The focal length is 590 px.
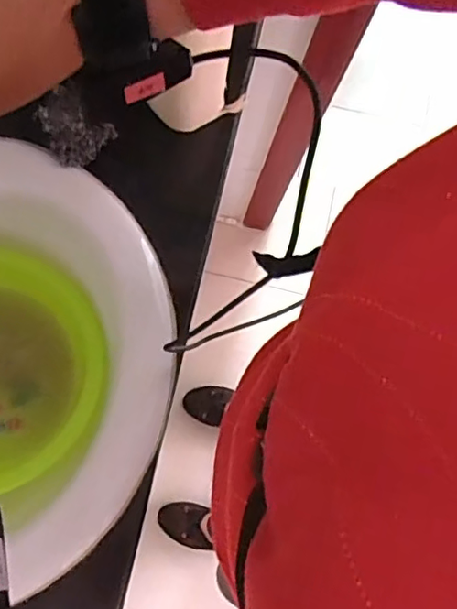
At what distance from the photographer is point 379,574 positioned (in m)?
0.194

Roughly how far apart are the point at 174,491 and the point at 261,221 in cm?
67.8

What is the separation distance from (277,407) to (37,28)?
8.60 inches

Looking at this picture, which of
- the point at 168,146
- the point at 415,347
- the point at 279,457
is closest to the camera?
the point at 415,347

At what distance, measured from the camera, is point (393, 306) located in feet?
0.802

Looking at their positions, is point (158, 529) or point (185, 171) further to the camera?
point (158, 529)

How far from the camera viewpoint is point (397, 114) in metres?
1.617

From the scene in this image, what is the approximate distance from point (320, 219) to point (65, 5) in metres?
1.409

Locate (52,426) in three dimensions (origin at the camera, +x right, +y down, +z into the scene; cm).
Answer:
(-19.5, 13.5, 63.0)

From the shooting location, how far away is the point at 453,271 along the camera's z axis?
0.751ft

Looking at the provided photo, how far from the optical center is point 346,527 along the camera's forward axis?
0.216 metres

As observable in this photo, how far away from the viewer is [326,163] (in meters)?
1.616

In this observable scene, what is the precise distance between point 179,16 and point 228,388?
1.108 metres

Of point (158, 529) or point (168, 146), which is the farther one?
point (158, 529)

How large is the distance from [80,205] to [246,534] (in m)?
0.403

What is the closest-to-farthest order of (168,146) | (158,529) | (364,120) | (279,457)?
(279,457)
(168,146)
(158,529)
(364,120)

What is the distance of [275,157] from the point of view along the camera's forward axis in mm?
1325

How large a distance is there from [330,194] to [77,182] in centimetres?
111.2

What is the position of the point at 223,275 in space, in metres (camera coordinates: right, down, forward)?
(-0.015, -0.071, 1.448)

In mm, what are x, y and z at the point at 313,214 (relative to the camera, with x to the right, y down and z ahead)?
(224, -242, 1646)

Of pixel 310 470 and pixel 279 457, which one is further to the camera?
pixel 279 457

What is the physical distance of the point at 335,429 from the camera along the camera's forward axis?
0.250m

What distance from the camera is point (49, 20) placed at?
27.3 centimetres
